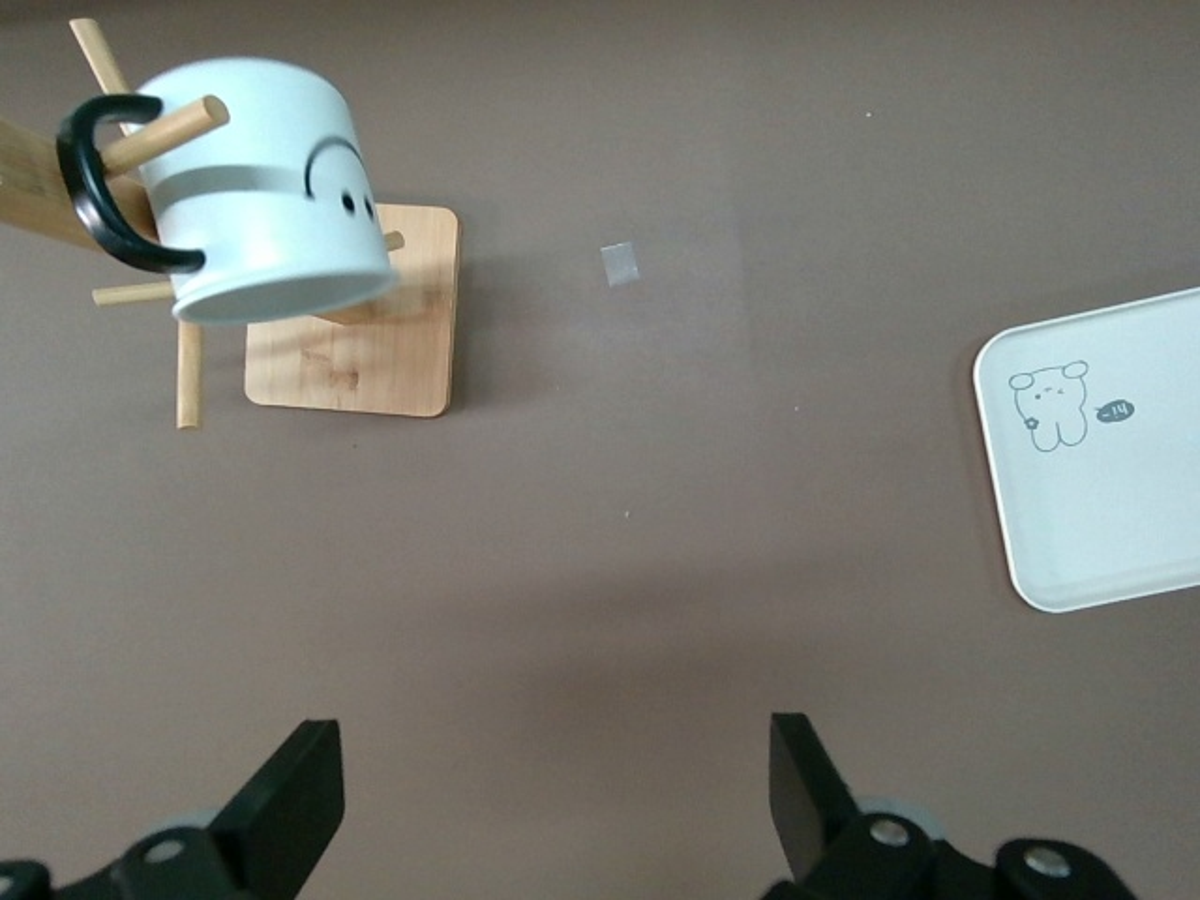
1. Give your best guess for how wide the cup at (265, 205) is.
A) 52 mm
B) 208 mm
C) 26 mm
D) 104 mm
D) 104 mm
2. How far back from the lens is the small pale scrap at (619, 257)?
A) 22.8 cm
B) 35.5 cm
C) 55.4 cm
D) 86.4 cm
C) 55.4 cm
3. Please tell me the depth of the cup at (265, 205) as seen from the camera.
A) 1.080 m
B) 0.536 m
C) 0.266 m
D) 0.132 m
C) 0.266 m
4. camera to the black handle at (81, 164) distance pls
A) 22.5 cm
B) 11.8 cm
A) 22.5 cm
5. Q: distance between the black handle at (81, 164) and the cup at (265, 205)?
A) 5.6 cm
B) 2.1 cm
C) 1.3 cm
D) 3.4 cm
A) 5.6 cm
